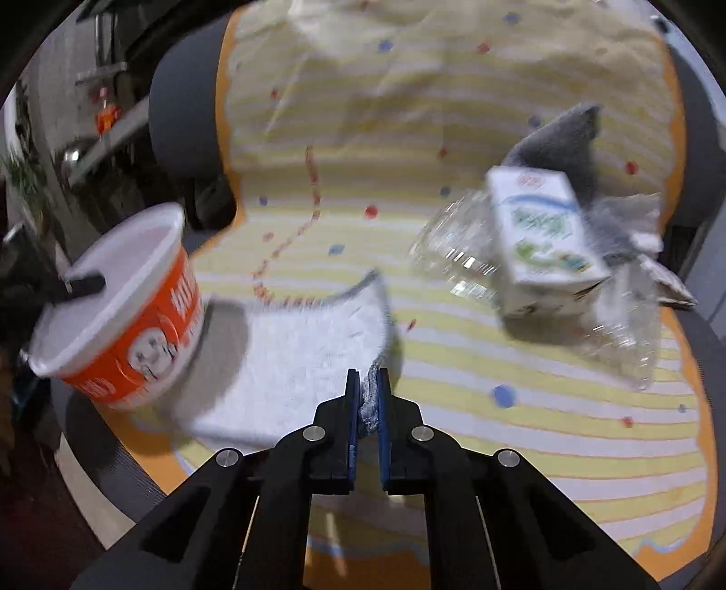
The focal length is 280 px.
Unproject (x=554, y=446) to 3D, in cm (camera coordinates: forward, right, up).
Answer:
(11.3, 10.3, -7.5)

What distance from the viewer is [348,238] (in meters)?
0.280

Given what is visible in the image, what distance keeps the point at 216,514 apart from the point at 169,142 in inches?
19.40

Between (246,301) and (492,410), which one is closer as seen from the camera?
(492,410)

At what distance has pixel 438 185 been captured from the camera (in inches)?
10.72

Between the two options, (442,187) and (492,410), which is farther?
(442,187)

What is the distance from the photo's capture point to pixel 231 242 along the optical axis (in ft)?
1.076

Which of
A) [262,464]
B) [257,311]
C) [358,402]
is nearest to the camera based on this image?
[262,464]

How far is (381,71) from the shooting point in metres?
0.202

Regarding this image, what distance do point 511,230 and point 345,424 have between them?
14.4cm

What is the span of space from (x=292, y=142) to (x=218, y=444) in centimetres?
31.6

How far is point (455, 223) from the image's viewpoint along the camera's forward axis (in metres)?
0.215

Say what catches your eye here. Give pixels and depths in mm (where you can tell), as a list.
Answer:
- crushed clear plastic bottle (625, 336)
- grey cloth (563, 145): 164 mm
- yellow striped sheet (453, 113): 208 mm
- milk carton (539, 236): 146 mm

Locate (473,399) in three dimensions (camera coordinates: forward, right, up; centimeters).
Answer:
(14.0, 5.9, -4.9)

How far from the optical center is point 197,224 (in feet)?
1.307

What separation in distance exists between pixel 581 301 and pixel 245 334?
22.7 centimetres

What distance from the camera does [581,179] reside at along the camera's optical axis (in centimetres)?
18.3

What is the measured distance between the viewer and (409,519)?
9.7 centimetres
